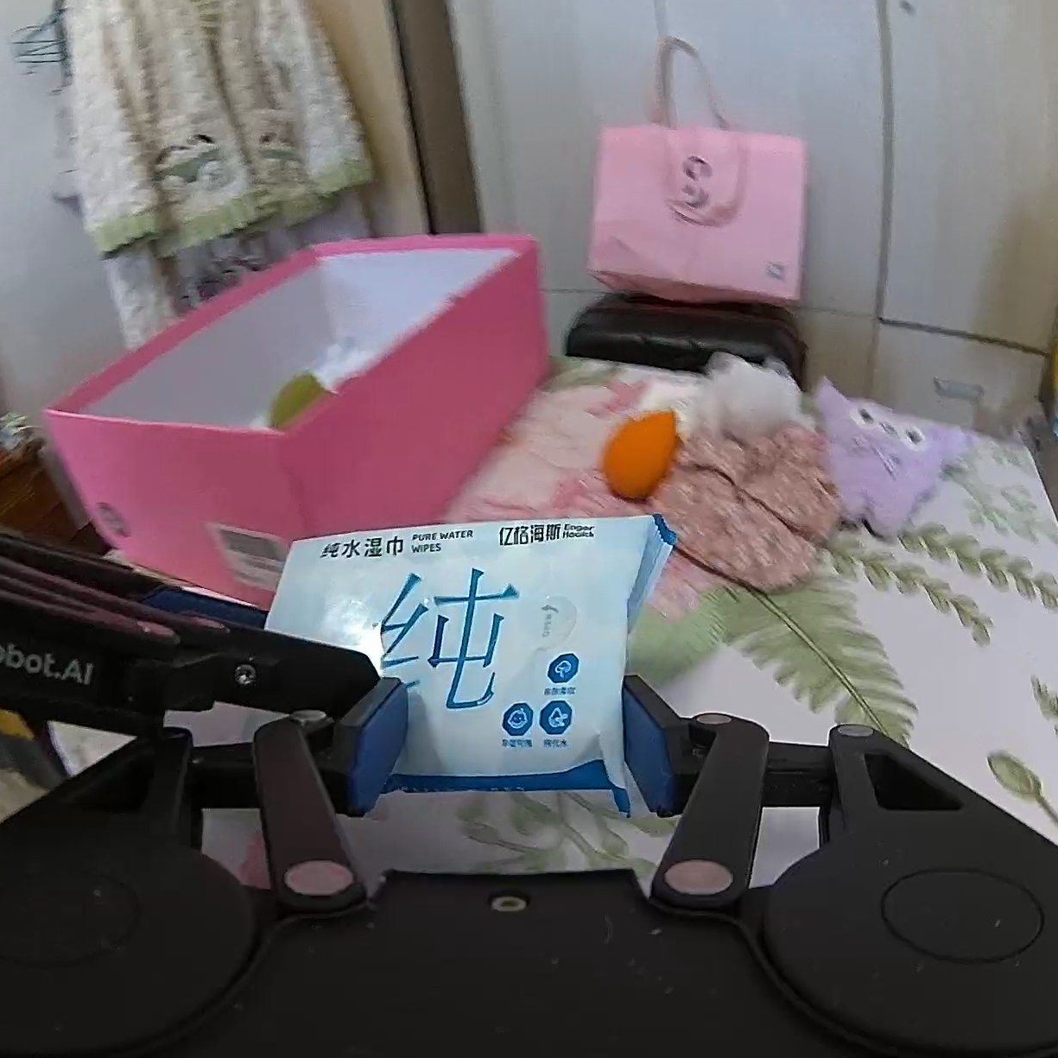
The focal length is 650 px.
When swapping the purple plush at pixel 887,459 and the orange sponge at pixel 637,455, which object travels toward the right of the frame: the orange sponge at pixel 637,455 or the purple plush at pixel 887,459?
The orange sponge
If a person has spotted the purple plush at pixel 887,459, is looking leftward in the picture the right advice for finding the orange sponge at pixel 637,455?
Yes
